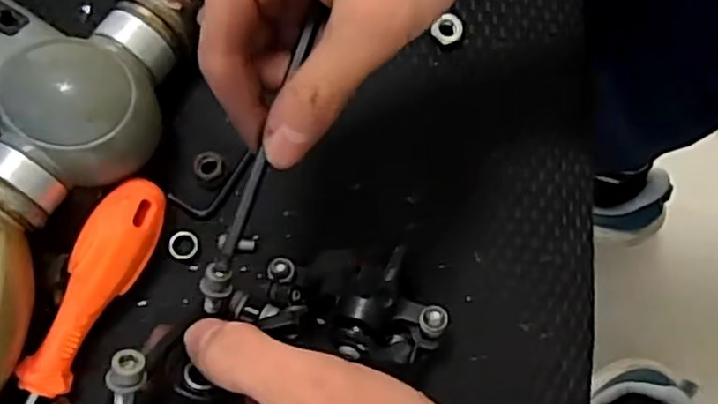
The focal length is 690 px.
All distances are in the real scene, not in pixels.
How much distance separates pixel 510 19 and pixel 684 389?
17.87 inches

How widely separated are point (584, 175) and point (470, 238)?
72 millimetres

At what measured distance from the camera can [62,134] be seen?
1.007 ft

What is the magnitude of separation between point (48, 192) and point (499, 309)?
21.8 cm

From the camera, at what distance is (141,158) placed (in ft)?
1.076

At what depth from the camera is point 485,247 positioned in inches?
13.61

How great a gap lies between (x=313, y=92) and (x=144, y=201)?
13.8 centimetres

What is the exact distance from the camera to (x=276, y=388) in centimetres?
19.5

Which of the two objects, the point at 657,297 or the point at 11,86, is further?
the point at 657,297

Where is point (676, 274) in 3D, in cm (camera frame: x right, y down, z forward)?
(38.2, 8.8, 83.5)

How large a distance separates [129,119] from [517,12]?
0.699 ft

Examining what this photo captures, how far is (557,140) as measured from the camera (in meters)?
0.369

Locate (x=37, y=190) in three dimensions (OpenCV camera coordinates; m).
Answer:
(-0.144, -0.005, 0.311)

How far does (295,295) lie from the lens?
12.01 inches

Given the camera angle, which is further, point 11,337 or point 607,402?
point 607,402

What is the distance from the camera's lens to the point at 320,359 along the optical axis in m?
0.202

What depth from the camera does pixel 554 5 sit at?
384mm

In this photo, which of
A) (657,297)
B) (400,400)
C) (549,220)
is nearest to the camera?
(400,400)

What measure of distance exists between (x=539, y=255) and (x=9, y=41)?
27.7 centimetres

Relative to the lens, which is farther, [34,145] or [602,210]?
[602,210]

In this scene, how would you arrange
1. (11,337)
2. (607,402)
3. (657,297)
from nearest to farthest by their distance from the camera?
(11,337) → (607,402) → (657,297)

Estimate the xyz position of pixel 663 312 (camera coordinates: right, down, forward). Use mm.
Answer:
(366, 133, 833)

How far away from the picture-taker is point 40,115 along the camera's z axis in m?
0.311
